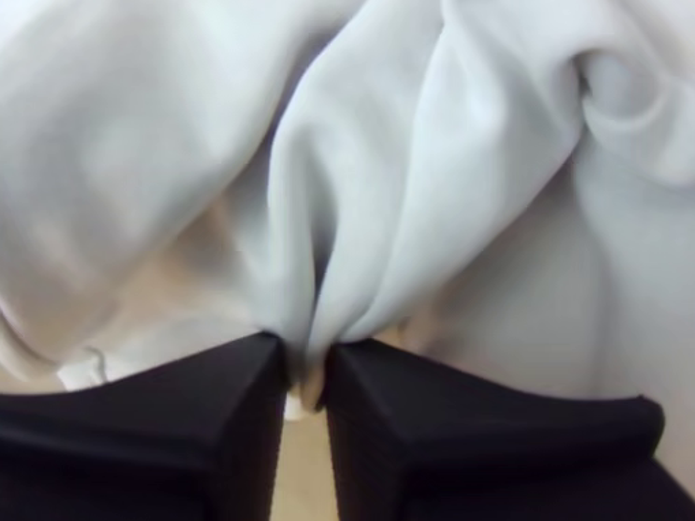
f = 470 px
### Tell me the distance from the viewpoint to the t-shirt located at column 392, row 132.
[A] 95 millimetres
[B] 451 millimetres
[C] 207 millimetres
A

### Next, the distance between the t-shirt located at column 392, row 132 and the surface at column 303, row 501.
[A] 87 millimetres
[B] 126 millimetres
B

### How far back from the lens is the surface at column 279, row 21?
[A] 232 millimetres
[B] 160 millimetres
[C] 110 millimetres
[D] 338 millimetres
C

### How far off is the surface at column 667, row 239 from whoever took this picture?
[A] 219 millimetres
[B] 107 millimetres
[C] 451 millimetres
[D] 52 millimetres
B

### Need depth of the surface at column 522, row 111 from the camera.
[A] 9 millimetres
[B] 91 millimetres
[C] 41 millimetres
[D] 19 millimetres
B

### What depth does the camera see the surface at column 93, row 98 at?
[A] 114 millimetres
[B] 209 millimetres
A

